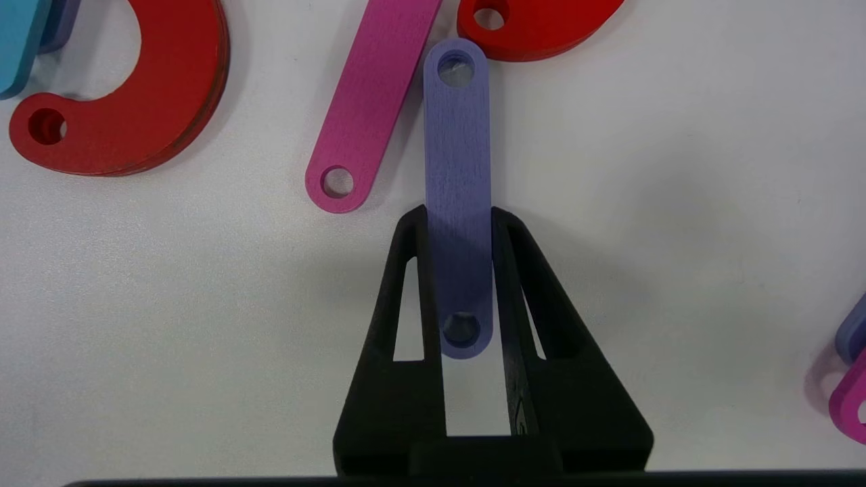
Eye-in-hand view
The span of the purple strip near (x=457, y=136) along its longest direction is eight centimetres.
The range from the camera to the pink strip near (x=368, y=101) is twelve centimetres.
